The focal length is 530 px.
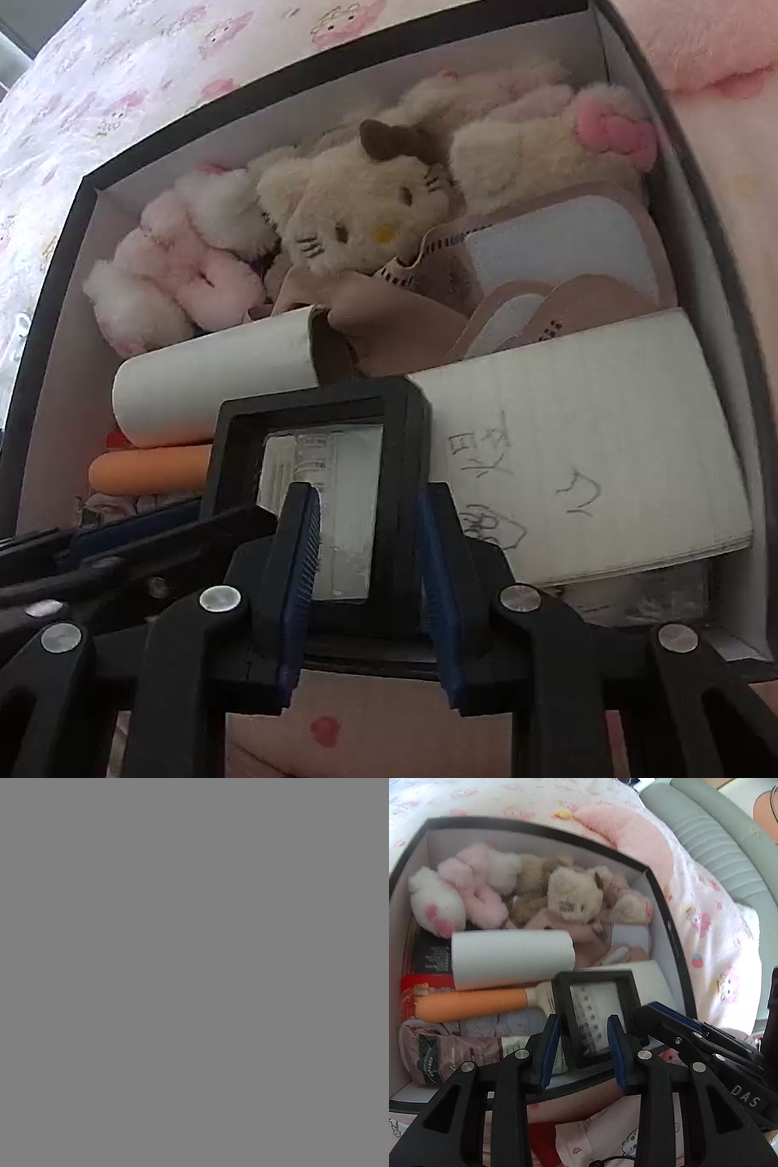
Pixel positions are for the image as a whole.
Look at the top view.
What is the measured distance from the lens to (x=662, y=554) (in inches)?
4.66

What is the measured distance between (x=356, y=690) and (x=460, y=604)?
0.180 meters

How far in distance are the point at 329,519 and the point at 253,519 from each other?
0.028 m

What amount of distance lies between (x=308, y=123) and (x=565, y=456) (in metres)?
0.196

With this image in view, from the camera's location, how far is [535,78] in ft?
0.599

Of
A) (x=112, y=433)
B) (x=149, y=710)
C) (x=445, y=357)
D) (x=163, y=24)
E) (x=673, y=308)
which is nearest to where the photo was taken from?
(x=149, y=710)

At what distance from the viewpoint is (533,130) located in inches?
6.09

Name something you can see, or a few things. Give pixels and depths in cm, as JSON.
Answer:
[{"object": "black square frame case", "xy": [324, 450], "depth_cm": 16.3}, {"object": "black box", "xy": [749, 392], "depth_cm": 10.2}]

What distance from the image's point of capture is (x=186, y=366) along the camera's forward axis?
0.645 feet

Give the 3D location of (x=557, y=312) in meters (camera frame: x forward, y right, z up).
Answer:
(0.165, 0.055, 0.024)

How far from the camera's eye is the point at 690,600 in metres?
0.128

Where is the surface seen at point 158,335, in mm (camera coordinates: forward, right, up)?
(236, -110, 25)

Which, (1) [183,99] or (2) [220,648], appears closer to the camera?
(2) [220,648]

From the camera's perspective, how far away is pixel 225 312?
244mm

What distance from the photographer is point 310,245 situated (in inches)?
7.66

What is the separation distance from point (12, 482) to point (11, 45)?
312.4 cm

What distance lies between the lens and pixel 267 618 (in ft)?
0.251

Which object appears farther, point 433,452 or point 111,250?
point 111,250
